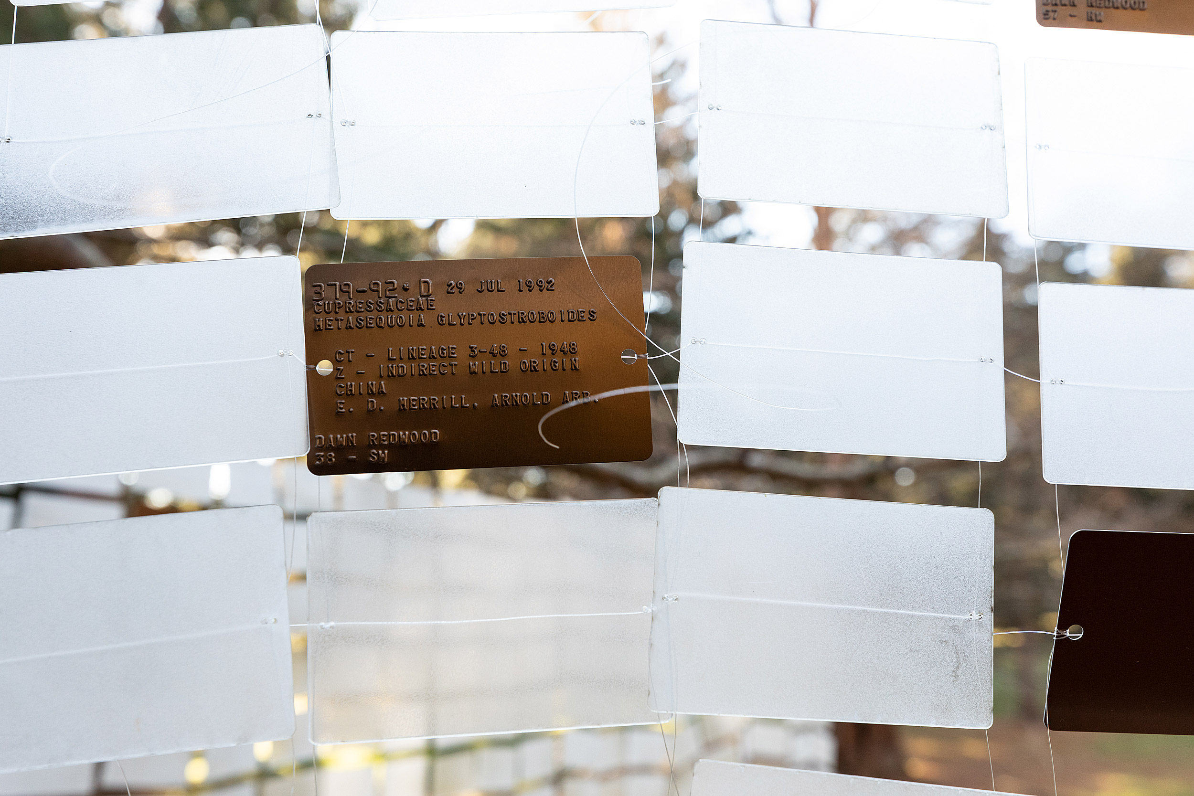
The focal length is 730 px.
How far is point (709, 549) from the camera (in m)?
0.187
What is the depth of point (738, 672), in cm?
18.3
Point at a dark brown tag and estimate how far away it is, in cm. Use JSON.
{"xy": [473, 364], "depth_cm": 18.5}
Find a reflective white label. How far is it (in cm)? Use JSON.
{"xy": [479, 620], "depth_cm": 18.2}
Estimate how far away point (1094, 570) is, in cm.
19.2
